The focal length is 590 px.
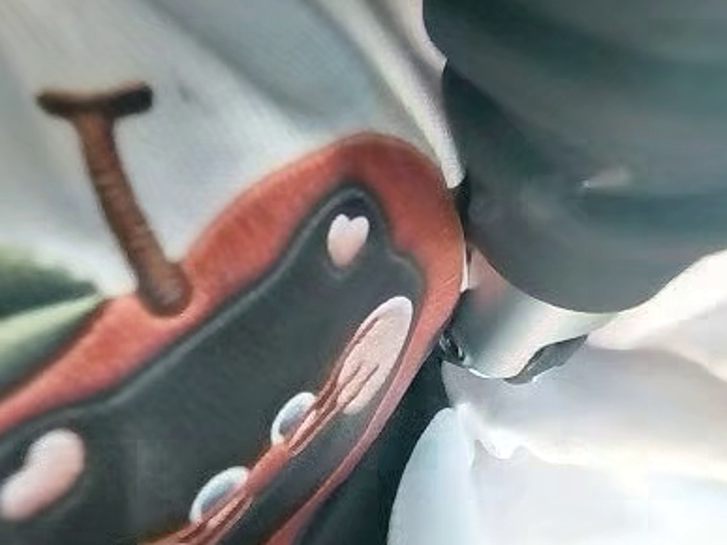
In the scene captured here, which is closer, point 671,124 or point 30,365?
point 30,365

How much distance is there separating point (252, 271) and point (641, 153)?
0.05 metres

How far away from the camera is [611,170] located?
0.247ft

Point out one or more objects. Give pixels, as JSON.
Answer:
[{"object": "printed cloth", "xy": [156, 399]}]

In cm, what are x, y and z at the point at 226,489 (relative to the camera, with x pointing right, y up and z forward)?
(-1.7, -2.7, 7.2)

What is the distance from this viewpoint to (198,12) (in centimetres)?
6.0

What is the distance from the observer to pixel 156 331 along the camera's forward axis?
0.06 meters

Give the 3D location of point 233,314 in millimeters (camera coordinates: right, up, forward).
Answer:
(-15, -5, 67)

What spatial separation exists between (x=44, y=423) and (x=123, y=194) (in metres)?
0.02

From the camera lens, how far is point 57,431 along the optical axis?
0.05 meters

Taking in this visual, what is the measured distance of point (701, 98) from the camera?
65mm

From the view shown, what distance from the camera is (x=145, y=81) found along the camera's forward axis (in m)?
0.06

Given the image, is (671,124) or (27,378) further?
(671,124)

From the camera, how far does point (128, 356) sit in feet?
0.19

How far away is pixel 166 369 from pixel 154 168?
22mm

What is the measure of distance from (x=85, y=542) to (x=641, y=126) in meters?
0.07

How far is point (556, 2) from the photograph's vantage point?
6.1 centimetres
